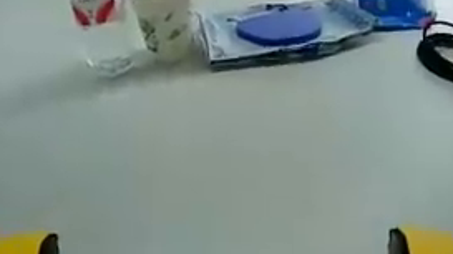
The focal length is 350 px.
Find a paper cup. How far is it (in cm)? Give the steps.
Position in the image: (165, 14)
Edges: (139, 22), (195, 15)
Apparent size = √((195 − 139)² + (22 − 15)²) = 56 px
True size ≈ 5.9 cm
Distance = focal length × true size ÷ apparent size = 350 × 5.9 ÷ 56 = 36.9 cm
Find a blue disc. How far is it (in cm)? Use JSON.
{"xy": [279, 27], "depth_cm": 41.4}
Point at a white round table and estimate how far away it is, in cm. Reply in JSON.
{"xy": [231, 185], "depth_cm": 24.6}
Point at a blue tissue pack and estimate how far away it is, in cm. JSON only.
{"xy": [390, 0], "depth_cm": 45.3}
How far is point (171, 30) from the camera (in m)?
0.360
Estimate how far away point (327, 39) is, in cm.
39.6
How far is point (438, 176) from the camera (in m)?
0.230
